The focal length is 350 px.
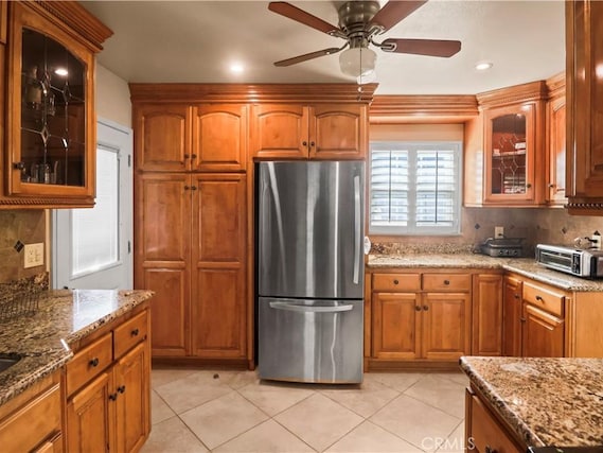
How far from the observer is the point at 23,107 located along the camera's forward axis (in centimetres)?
142

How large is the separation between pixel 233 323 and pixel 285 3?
2.30 metres

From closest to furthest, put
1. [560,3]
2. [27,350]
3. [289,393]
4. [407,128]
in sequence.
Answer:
[27,350], [560,3], [289,393], [407,128]

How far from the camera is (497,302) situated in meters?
2.85

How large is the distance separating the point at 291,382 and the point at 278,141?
192 cm

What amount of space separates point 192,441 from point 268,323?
0.93 metres

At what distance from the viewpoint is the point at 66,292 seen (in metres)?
1.88

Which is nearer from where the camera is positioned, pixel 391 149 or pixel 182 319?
pixel 182 319

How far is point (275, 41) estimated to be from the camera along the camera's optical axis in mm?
2088

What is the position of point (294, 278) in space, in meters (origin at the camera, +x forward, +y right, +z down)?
(2.66, -0.06, 0.40)

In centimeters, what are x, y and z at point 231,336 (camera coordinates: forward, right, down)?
(289, -58, 92)

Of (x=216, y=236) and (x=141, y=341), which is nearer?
(x=141, y=341)

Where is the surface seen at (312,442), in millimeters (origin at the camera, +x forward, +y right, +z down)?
(2023, 62, 1260)

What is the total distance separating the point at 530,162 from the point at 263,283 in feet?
7.89

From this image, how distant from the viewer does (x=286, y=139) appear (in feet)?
9.31

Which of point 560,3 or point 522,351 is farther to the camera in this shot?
point 522,351

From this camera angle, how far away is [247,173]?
2847 mm

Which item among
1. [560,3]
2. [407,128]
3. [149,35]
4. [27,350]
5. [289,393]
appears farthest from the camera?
[407,128]

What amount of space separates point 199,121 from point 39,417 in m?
2.31

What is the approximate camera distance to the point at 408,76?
2645 millimetres

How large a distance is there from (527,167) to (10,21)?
11.1 ft

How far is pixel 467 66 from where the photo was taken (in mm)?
2440

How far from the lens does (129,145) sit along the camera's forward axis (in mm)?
2775
